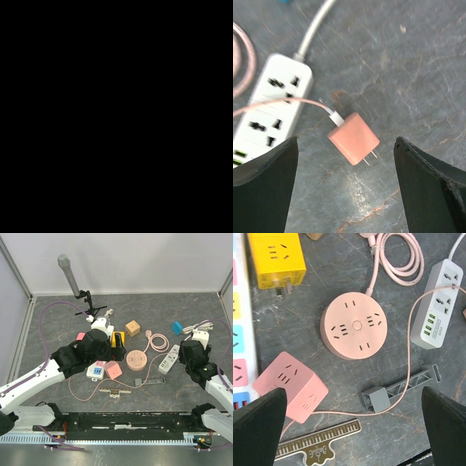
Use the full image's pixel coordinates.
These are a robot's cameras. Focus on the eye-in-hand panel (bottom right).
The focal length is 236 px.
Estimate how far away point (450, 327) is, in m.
0.449
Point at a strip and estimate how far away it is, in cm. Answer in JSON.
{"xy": [437, 303], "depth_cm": 40.1}
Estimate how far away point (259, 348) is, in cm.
32.6
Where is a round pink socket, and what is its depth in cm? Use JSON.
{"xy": [354, 326], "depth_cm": 34.7}
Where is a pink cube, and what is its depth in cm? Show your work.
Pixel: (290, 386)
Endpoints: (267, 367), (316, 407)
Apparent size = √((316 − 267)² + (407 − 367)²) = 63 px
Actual size ≈ 7.9 cm
Depth = focal length × actual size ÷ apparent size = 236 × 7.9 ÷ 63 = 29.6 cm
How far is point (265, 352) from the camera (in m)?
0.329
